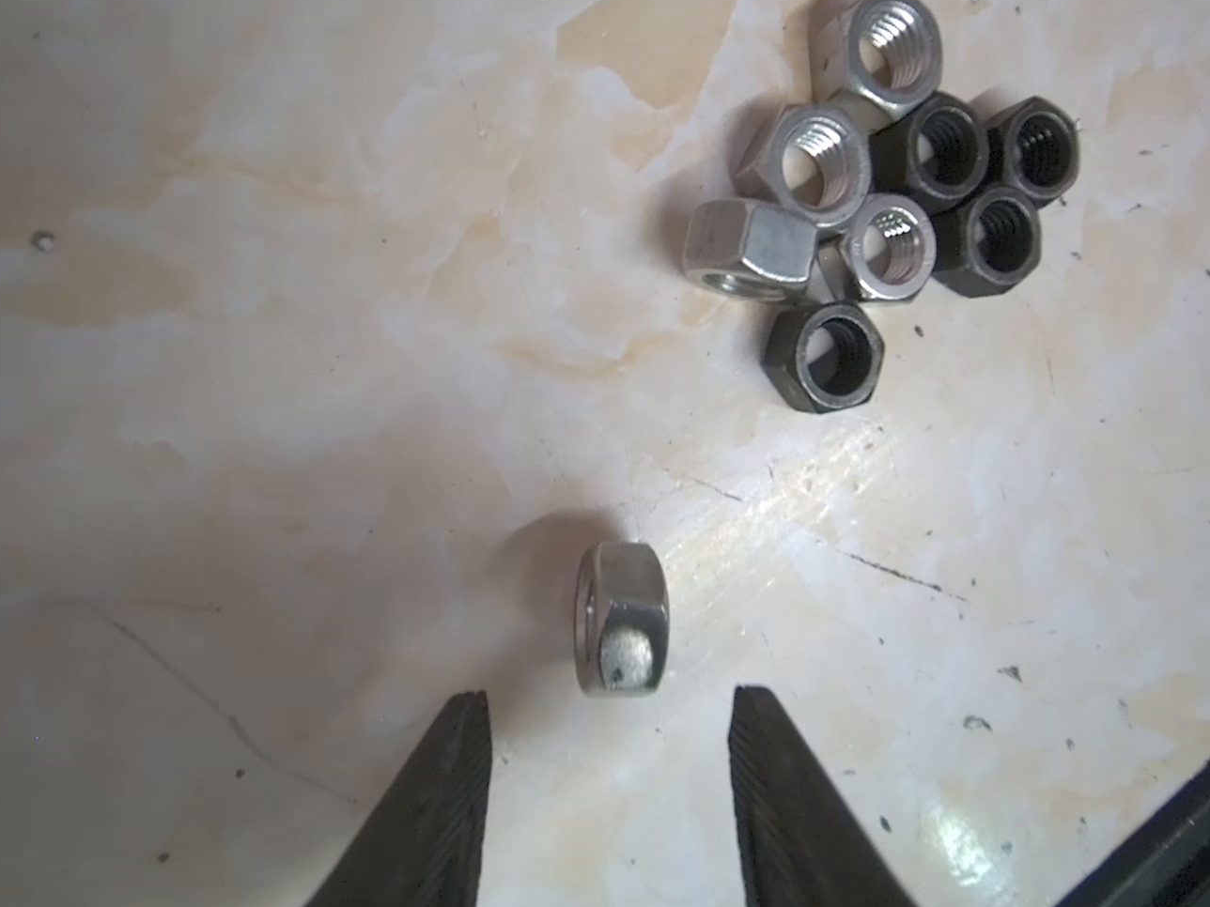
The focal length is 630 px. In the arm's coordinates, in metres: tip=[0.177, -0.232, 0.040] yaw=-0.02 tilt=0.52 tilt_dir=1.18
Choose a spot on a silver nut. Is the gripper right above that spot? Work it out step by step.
Silver nut: at (623, 600)
Spot straight below the gripper: (573, 673)
Gap right in the image ≈ 0.007 m
Gap up in the image ≈ 0.015 m
Image right, in the arm's axes = (cos(yaw), sin(yaw)) = (cos(-0.02), sin(-0.02)) = (1.000, -0.020)
Image up, in the arm's axes = (-sin(yaw), cos(yaw)) = (0.020, 1.000)
Move = gap right · image right + gap up · image up = 0.007 · (1.000, -0.020) + 0.015 · (0.020, 1.000) = (0.007, 0.015) m
New position = tip + move = (0.177, -0.232) + (0.007, 0.015) = (0.184, -0.217) m
Distance to move = √(0.007² + 0.015²) = 0.017 m
Lined up (within 0.02 m)? 0.017 < 0.02, so yes
